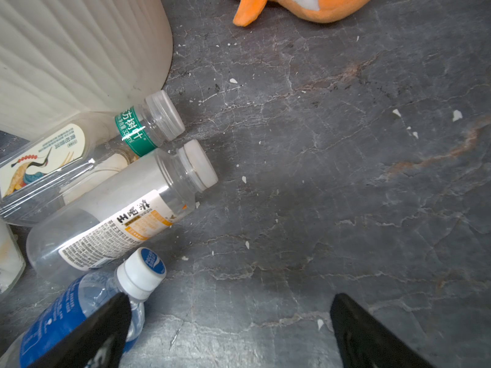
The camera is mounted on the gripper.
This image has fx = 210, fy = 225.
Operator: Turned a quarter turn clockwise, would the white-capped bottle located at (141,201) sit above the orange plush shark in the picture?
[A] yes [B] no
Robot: [A]
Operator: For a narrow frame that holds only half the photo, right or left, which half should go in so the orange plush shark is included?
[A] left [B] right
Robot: [B]
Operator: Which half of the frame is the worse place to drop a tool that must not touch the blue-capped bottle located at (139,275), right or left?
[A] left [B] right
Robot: [A]
